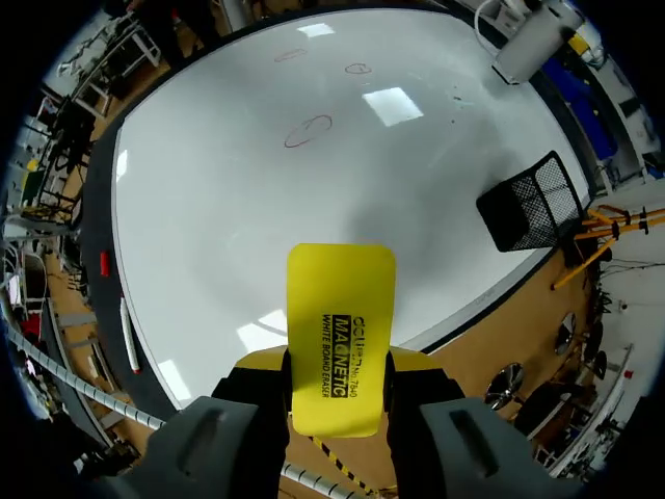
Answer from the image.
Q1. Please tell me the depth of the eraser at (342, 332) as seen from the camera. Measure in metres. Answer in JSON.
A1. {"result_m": 0.089}

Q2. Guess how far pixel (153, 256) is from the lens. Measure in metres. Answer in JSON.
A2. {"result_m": 0.209}

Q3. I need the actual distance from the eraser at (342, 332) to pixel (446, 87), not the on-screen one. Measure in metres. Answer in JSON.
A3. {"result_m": 0.345}

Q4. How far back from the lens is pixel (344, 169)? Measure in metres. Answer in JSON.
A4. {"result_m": 0.214}

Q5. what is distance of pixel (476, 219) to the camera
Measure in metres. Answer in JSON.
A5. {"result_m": 0.211}

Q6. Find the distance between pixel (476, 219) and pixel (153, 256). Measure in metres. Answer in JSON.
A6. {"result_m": 0.397}

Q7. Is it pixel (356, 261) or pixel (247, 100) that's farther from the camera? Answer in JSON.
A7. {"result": "pixel (247, 100)"}

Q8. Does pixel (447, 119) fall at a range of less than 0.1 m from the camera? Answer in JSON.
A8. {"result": false}

